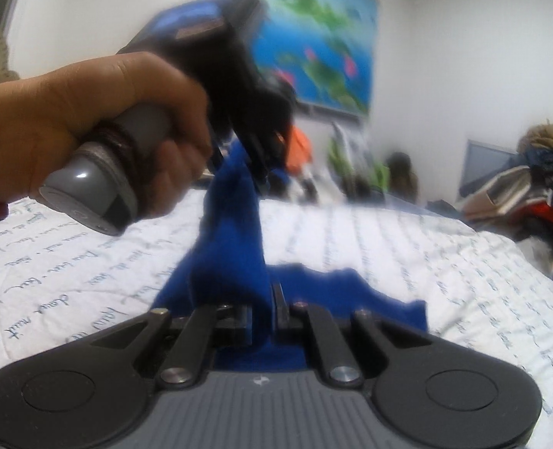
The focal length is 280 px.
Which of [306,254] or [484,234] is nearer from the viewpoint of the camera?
[306,254]

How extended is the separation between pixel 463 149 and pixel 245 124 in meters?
2.54

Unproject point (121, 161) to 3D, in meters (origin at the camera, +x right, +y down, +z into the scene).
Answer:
(-0.070, -0.029, 0.116)

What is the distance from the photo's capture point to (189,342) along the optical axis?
0.225ft

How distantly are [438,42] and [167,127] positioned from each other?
3125 mm

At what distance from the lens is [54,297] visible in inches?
9.94

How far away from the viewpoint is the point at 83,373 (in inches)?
1.86

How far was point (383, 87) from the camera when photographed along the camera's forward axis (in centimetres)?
254.0

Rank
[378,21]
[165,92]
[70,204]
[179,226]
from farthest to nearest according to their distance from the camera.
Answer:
1. [378,21]
2. [179,226]
3. [165,92]
4. [70,204]

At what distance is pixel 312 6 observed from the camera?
6.792 ft

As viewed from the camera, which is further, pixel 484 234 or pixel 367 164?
pixel 367 164

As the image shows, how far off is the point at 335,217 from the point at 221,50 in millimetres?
612

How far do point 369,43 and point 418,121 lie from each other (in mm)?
918

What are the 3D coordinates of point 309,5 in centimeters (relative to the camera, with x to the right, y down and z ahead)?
(33.4, -198.8, 206.3)

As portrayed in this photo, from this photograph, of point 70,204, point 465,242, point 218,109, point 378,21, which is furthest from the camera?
point 378,21

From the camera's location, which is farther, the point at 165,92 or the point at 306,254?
the point at 306,254

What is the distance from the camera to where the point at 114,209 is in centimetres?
11.5

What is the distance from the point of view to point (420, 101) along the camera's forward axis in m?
2.44

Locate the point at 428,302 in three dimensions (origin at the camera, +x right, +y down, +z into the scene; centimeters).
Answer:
(21.9, 11.1, 36.2)

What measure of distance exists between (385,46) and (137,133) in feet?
10.31

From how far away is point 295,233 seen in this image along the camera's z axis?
1.907 ft

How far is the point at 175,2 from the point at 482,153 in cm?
274.8

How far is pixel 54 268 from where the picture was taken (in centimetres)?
30.4
